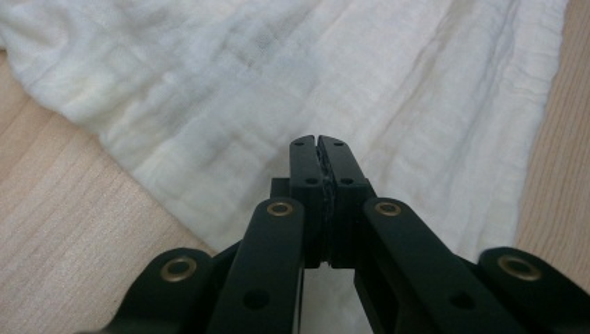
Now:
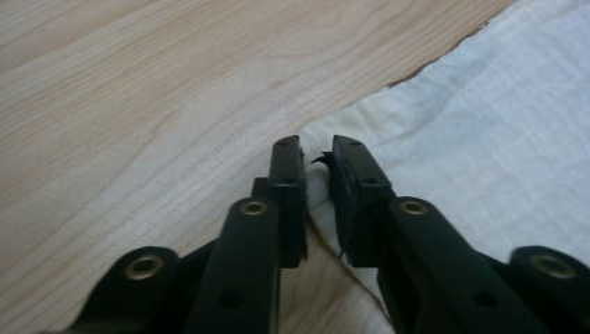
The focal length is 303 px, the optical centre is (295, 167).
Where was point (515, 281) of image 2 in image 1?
on the gripper
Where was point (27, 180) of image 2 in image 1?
out of view
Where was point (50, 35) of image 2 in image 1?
out of view
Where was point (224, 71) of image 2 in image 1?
out of view
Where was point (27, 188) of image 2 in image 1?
out of view
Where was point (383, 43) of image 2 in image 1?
out of view
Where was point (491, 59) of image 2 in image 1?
out of view
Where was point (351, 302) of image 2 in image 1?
out of view
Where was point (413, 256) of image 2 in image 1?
on the gripper
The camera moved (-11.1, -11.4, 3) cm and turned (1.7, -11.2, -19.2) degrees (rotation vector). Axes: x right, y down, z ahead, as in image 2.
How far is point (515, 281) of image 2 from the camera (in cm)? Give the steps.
Same point in image 1: it moves with the camera, so can't triangulate
Estimated depth: about 5.8 cm
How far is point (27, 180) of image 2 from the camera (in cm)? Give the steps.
Same point in image 1: out of view, so can't triangulate
Estimated depth: about 11.0 cm
